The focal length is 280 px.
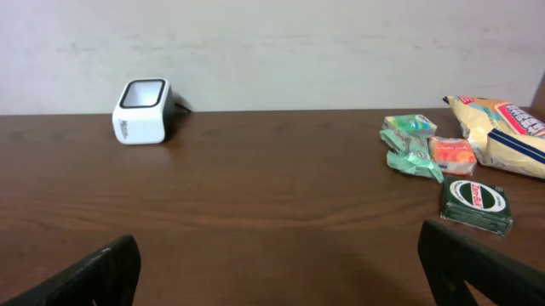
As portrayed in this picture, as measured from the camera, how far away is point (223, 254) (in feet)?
0.96

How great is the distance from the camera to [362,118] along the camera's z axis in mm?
571

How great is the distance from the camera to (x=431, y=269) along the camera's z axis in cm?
8.8

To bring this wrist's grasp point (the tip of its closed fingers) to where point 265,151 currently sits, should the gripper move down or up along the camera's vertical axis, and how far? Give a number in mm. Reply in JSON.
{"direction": "up", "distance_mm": 35}

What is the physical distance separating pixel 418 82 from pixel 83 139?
0.69 meters

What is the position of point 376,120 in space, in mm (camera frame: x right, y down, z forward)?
(219, -65, 566)

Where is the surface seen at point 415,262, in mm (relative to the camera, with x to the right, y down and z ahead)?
(146, 112, 277)

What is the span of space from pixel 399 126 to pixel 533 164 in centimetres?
18.0

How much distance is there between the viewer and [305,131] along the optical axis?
52.8 cm

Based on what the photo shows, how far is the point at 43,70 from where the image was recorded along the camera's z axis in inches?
22.90

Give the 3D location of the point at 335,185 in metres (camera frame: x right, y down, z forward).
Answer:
(0.092, 0.047, 0.385)

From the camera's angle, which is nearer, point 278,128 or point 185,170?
point 185,170

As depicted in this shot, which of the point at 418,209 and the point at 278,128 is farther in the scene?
the point at 278,128

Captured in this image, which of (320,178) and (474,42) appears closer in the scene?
(320,178)

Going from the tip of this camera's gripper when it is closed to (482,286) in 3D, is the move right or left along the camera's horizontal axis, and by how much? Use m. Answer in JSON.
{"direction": "right", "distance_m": 0.052}

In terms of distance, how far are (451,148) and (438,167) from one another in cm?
5.6

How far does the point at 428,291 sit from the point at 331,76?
0.44 metres

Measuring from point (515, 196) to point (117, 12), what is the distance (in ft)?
2.33

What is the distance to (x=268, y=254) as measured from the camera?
29.0cm

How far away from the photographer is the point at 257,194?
1.232 feet

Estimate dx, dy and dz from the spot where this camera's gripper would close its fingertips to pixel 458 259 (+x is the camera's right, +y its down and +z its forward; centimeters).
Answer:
(5.1, -0.5, -2.1)

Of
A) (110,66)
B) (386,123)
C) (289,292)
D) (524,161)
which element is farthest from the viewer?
(110,66)

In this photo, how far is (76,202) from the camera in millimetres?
368

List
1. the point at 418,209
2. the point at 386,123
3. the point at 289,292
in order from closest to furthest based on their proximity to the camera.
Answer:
the point at 289,292 → the point at 418,209 → the point at 386,123

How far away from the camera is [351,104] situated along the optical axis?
0.61 m

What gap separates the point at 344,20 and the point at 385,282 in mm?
460

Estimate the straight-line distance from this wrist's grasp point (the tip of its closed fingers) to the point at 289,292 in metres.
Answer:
0.19
